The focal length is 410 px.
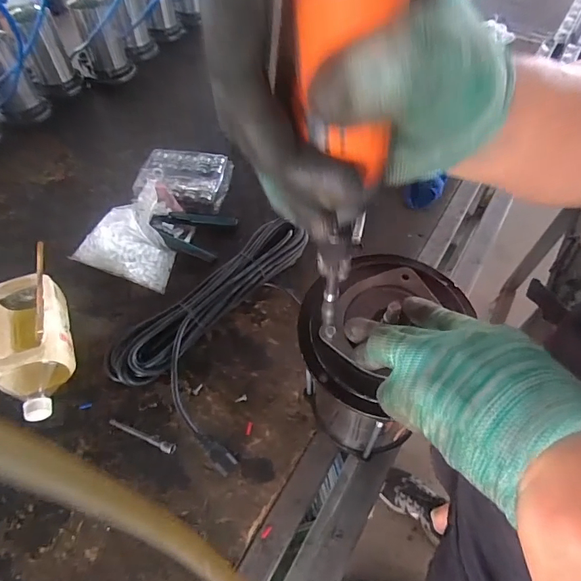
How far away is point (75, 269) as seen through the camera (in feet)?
2.26

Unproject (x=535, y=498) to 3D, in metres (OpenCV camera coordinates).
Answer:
(0.109, 0.093, 0.185)

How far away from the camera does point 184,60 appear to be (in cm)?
121.9

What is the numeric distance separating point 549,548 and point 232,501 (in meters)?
0.39

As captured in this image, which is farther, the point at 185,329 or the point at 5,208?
the point at 5,208

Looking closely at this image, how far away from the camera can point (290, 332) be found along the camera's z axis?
61.9 cm

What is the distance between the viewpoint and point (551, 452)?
19.0 cm

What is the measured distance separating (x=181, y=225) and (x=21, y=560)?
52.0 centimetres

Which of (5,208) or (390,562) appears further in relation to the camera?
(390,562)

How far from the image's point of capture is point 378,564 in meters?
1.16

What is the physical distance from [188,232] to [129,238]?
0.354ft

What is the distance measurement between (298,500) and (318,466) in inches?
1.82

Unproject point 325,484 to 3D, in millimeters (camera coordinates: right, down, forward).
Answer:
(43, 239, 508)

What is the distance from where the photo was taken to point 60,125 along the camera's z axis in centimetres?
93.1

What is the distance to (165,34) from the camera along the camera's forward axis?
1.20 meters

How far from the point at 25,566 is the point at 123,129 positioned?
0.87 meters

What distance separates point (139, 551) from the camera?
0.48 meters

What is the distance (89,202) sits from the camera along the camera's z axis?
2.649ft

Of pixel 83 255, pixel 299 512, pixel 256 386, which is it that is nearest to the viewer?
pixel 299 512

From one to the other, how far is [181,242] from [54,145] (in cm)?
47.8

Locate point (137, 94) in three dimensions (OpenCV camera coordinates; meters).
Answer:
(-0.396, -0.504, 1.058)

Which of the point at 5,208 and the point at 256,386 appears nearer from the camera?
the point at 256,386

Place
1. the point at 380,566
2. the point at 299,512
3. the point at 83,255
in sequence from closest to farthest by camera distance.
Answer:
1. the point at 299,512
2. the point at 83,255
3. the point at 380,566
